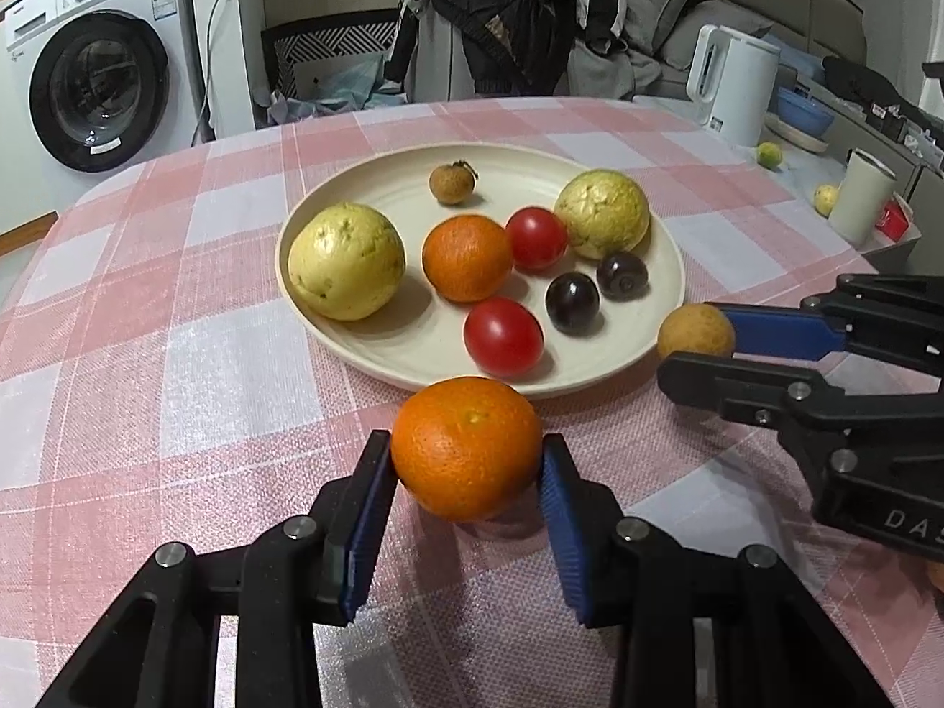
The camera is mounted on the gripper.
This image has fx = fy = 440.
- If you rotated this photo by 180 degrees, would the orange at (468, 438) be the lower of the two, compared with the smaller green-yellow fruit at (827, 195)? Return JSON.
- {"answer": "no"}
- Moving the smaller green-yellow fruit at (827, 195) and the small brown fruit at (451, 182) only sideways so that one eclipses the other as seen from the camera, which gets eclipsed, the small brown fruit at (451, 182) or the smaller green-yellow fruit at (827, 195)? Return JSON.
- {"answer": "the smaller green-yellow fruit"}
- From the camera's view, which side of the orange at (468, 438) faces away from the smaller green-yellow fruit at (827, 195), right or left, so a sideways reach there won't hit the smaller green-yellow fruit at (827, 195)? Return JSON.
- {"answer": "left"}
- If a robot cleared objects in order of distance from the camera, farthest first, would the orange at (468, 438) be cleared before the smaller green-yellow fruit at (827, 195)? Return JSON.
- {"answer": "no"}
